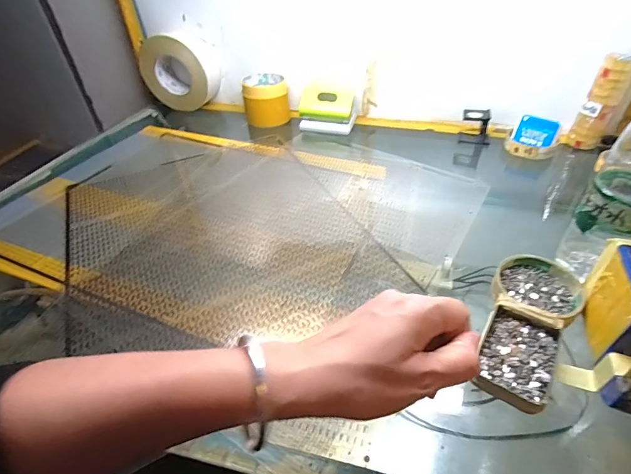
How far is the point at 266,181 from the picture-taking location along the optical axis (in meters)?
0.569

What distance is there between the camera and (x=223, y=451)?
0.283 m

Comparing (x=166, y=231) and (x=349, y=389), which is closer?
(x=349, y=389)

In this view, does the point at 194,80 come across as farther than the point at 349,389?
Yes

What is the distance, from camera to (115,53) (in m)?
0.969

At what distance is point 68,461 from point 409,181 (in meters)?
0.493

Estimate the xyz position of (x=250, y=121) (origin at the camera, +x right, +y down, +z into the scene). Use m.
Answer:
(-0.128, -0.230, 0.731)

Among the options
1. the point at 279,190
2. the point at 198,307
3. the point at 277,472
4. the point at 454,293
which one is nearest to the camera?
the point at 277,472

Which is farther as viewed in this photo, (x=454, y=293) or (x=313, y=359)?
(x=454, y=293)

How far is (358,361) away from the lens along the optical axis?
187mm

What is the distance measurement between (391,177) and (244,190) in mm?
226

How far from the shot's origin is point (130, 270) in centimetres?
43.1

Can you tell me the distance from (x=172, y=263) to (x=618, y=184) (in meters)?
0.490

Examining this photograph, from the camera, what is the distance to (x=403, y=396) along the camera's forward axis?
0.186 meters

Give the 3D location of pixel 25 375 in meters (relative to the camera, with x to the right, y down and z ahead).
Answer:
(-0.140, 0.067, 0.186)

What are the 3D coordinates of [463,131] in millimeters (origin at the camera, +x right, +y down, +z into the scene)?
(289, -207, 692)

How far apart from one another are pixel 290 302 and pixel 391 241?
151 millimetres

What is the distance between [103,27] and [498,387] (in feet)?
3.657

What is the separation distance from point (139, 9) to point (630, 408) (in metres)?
0.939

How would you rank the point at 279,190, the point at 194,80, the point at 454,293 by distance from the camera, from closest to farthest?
the point at 279,190
the point at 454,293
the point at 194,80

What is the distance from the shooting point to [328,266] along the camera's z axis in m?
0.419

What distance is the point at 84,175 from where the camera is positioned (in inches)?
23.77

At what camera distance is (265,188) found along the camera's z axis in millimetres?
552
